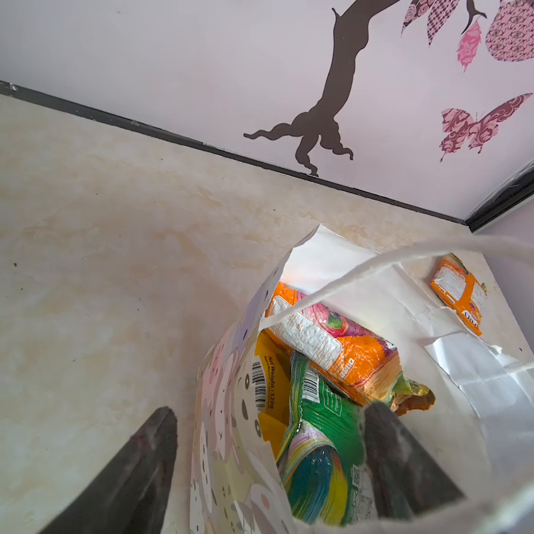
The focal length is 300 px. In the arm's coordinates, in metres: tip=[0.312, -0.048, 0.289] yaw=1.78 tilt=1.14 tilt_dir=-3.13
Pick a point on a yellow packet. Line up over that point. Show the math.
Yellow packet: pixel (272, 383)
Where the gripper would land: (159, 468)
Gap right in the image ≈ 0.059 m
Gap up in the image ≈ 0.049 m
Image right, in the arm's axes = (cos(yaw), sin(yaw)) = (cos(1.78), sin(1.78)) = (-0.208, 0.978)
Image up, in the arm's axes = (-sin(yaw), cos(yaw)) = (-0.978, -0.208)
Move = gap right * image right + gap up * image up = 0.059 * (-0.208, 0.978) + 0.049 * (-0.978, -0.208) = (-0.060, 0.048) m
Target = tip + move = (0.312, -0.048) + (-0.060, 0.048) = (0.252, 0.000) m
Length of the move = sqrt((-0.060)^2 + 0.048^2) = 0.077 m
Lined up before moving (within 0.02 m)? 0.077 >= 0.02, so no
